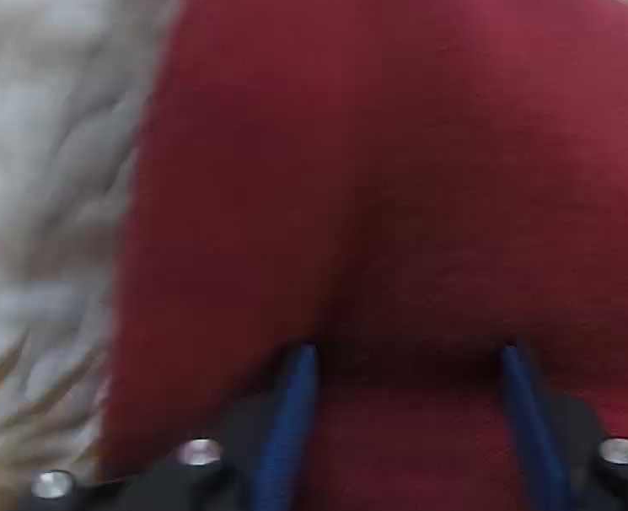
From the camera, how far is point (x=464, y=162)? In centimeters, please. Point (x=464, y=162) lies at roughly 12 centimeters from the camera.
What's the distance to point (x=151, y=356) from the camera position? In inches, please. From where the picture was taken, point (x=151, y=356) is about 4 inches away.
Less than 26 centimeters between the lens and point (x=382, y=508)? yes
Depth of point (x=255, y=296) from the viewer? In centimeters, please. The range from the camera to point (x=255, y=296) is 11 centimeters.
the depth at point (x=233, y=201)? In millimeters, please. From the viewpoint of this photo, point (x=233, y=201) is 114 millimeters away.
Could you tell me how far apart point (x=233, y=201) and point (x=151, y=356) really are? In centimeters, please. The distance of point (x=233, y=201) from point (x=151, y=356) is about 4 centimeters.
